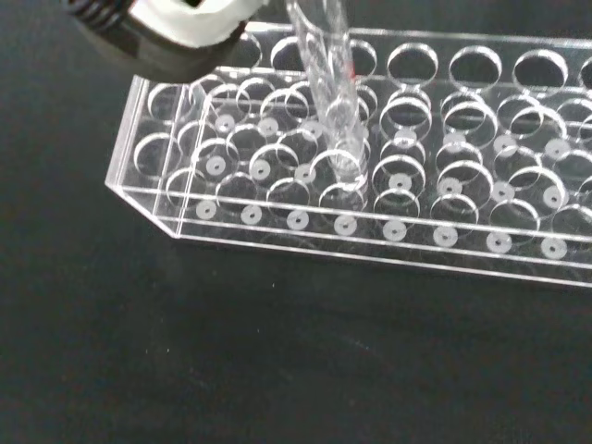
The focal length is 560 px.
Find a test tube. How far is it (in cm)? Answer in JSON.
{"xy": [319, 20], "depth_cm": 15.9}
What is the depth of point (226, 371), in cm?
26.8
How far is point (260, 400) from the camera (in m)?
0.262
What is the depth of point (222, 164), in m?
0.295
